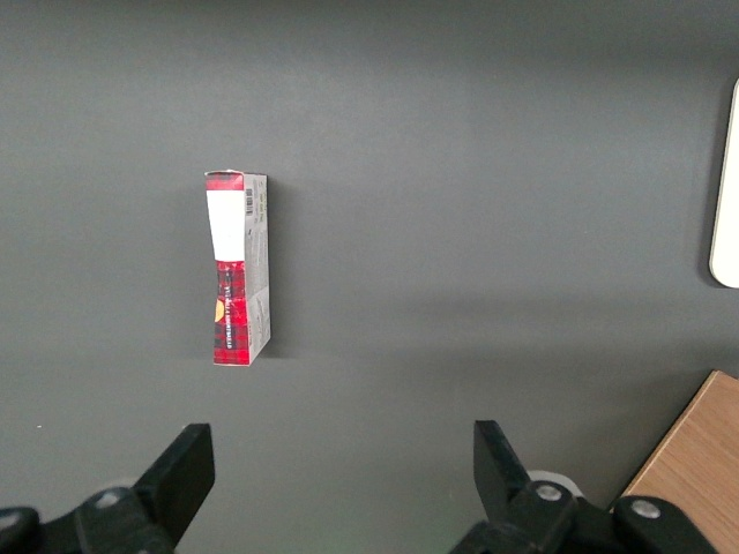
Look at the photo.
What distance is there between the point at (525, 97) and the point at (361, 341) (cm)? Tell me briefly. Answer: Straight line: 34.6 cm.
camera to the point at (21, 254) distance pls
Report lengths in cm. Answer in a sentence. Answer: Its depth is about 53.9 cm.
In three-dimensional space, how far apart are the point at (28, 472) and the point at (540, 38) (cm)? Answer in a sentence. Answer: It comes to 84.8 cm.
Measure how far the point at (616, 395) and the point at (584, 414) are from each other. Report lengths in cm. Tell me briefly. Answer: roughly 4.8 cm
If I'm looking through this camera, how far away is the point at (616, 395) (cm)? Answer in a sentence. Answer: I'd say 58.6 cm.
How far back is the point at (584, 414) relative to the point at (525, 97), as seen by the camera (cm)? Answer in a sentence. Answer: Depth difference is 8.7 cm.
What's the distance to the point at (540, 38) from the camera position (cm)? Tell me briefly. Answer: Roughly 49.4 cm.
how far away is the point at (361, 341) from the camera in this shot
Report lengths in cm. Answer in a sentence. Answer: Its depth is about 56.9 cm.
